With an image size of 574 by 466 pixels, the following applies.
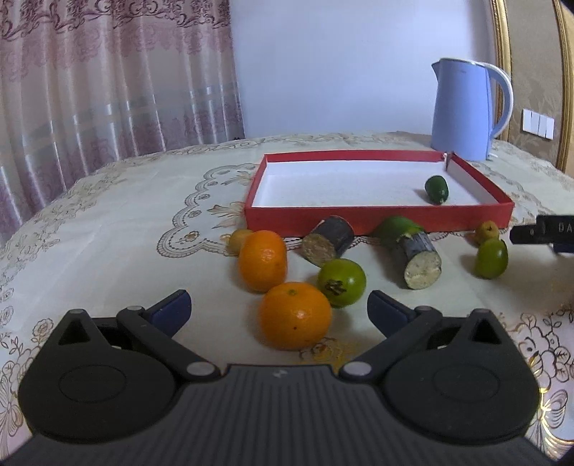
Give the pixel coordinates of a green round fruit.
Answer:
(342,282)

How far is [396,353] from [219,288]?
0.535ft

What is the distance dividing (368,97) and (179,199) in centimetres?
100.5

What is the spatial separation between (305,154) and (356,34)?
2.993 feet

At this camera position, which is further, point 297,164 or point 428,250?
point 297,164

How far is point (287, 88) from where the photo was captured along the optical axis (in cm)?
114.6

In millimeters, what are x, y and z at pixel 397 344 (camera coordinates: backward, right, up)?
(-69, 35, -35)

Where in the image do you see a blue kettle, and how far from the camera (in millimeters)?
(463, 108), 429 millimeters

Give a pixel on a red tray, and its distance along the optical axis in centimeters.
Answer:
[377, 219], 23.9 centimeters

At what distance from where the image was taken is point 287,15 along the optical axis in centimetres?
94.8

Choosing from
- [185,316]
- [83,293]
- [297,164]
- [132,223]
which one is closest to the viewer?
[185,316]

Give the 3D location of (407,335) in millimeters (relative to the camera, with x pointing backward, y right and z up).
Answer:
(-73, 40, -34)

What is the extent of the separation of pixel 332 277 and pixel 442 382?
123 mm

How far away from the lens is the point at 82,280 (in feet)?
0.710

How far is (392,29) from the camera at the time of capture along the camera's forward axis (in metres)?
0.815

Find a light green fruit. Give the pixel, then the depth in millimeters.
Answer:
(492,258), 171 millimeters

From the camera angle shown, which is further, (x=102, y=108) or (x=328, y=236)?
(x=102, y=108)

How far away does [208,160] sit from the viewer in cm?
52.9

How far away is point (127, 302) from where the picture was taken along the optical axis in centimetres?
19.3

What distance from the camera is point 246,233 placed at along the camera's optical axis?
0.236 metres

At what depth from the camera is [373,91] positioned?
3.316 feet
